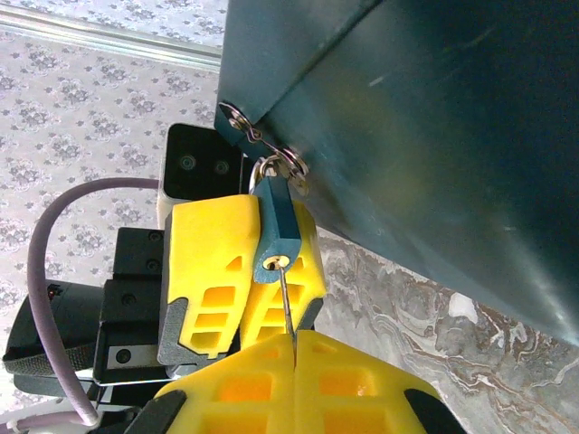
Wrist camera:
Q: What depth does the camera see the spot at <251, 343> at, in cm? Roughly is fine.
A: It's 13 centimetres away.
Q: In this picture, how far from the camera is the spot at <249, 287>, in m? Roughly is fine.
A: It's about 0.11 metres away.
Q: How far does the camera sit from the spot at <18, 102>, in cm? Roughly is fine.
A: Maybe 68 centimetres.
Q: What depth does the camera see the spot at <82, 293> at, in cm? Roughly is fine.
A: It's about 21 centimetres away.
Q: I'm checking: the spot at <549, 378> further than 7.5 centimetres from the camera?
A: Yes.
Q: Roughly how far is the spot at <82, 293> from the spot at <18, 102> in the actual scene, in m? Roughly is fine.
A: Roughly 0.67 metres.
